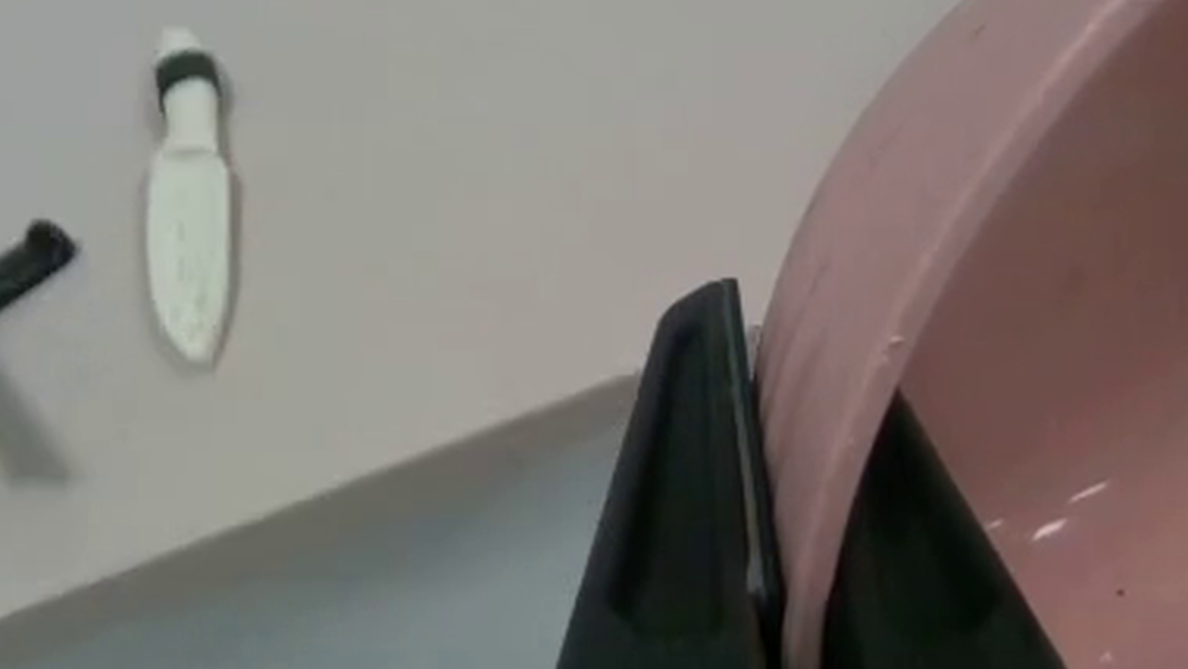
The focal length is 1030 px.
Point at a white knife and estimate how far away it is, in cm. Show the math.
Location: (192, 189)
Edges: (148, 196), (232, 196)
Size in pixels = 232 - 148 = 84 px
Real size ~ 2.8 cm
Distance = focal length * real size / size in pixels = 1030 * 2.8 / 84 = 34.3 cm
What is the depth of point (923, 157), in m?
0.08
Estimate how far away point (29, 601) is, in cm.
25.8
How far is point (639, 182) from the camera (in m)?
0.37
